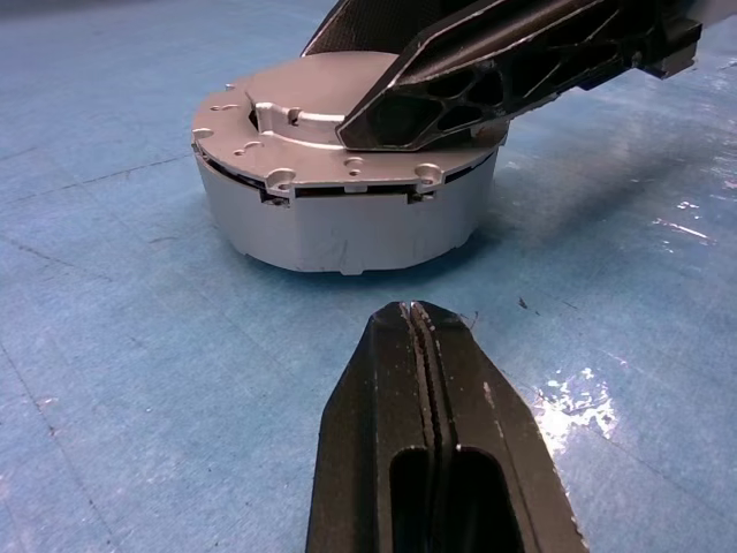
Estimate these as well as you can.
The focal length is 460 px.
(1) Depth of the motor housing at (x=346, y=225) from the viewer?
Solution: 11.5 cm from the camera.
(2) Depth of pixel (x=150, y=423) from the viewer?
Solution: 10.0 cm from the camera.
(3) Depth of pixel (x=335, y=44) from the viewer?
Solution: 15.5 cm from the camera.
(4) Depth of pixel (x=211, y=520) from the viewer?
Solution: 8.5 cm from the camera.
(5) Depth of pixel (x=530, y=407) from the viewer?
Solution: 10.3 cm from the camera.
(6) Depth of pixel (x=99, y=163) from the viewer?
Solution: 19.2 cm from the camera.
